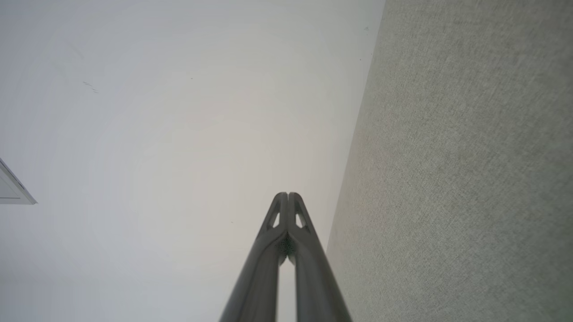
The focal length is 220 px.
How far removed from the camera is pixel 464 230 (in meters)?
0.146

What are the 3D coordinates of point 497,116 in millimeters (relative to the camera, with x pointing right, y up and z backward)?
(123, 26, -124)

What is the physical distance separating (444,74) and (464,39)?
2.5 centimetres

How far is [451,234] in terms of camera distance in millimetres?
157

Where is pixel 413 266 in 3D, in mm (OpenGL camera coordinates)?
(117, -97, -199)

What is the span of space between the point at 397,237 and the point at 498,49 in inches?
6.98

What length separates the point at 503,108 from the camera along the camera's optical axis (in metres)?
0.120

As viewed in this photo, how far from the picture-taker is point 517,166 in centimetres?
11.3

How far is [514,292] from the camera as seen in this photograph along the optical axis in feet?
0.377

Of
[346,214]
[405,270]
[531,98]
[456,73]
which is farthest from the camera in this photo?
[346,214]

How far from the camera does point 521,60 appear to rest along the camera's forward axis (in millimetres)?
110

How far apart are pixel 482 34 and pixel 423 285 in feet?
0.639

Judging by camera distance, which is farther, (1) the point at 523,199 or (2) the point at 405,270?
(2) the point at 405,270

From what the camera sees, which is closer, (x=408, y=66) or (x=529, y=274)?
(x=529, y=274)

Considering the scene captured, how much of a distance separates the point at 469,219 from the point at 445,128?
66 millimetres

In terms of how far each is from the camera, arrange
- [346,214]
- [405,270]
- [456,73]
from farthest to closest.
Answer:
[346,214], [405,270], [456,73]

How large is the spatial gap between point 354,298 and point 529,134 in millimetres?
336

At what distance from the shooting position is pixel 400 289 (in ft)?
0.722

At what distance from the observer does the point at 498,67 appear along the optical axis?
123 mm

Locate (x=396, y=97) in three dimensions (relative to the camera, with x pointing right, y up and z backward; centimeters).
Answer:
(11.9, 6.7, -23.5)

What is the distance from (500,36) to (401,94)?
0.342 feet

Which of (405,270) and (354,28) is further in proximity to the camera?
(354,28)

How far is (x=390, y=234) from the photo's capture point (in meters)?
0.240
